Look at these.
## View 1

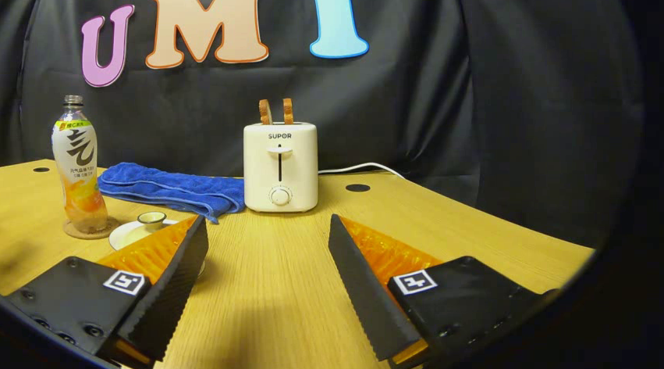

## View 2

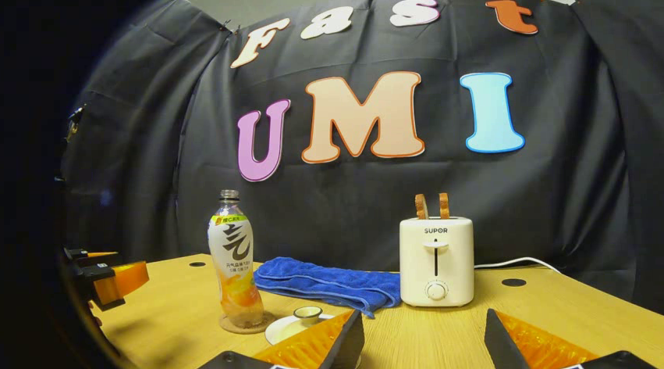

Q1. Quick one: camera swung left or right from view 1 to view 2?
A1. Left

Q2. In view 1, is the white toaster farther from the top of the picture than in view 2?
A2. No

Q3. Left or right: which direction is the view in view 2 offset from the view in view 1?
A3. Left

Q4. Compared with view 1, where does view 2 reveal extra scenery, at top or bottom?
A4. Top

